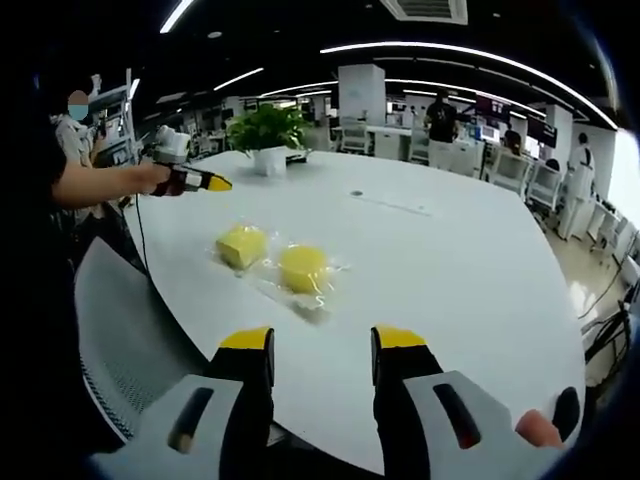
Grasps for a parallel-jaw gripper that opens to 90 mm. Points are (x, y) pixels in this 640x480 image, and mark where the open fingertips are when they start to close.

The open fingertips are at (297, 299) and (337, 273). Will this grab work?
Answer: No

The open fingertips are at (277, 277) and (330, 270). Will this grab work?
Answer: Yes

